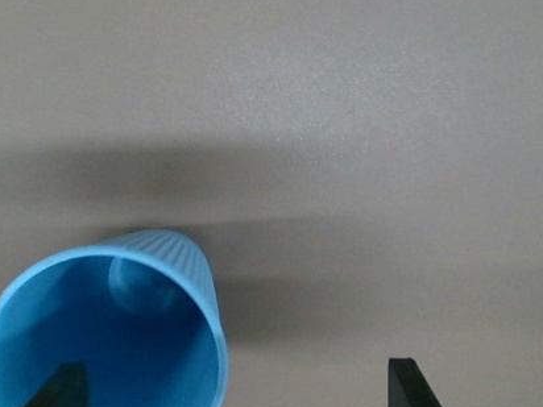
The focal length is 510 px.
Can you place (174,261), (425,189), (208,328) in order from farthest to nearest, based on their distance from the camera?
(425,189), (208,328), (174,261)

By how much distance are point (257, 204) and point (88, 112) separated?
3.84 inches

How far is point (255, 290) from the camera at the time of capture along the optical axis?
27.3cm

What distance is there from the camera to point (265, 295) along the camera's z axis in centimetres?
27.3

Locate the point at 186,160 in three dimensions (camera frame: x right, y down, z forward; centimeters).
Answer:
(-4.3, -2.2, 26.1)

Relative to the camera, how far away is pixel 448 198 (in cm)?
26.9

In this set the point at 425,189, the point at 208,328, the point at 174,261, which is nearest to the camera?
the point at 174,261

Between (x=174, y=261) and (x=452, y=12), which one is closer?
(x=174, y=261)

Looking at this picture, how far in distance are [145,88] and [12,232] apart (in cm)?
10.1

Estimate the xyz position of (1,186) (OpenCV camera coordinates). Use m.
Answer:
(-0.138, -0.009, 0.259)

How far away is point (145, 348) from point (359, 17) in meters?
0.19

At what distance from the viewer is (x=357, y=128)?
262mm

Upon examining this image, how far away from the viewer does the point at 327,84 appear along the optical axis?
10.17 inches

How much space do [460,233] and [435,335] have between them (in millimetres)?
57

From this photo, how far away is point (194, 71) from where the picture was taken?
0.836ft

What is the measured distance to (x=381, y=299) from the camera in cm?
27.6

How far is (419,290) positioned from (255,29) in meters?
0.16

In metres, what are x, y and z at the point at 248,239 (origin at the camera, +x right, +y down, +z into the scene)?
(-0.012, 0.018, 0.268)

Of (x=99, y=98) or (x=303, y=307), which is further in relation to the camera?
(x=303, y=307)

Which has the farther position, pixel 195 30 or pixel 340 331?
pixel 340 331

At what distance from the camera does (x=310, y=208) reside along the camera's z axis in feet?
0.88

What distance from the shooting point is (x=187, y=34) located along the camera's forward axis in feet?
0.83

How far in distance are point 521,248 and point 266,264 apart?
0.451 feet
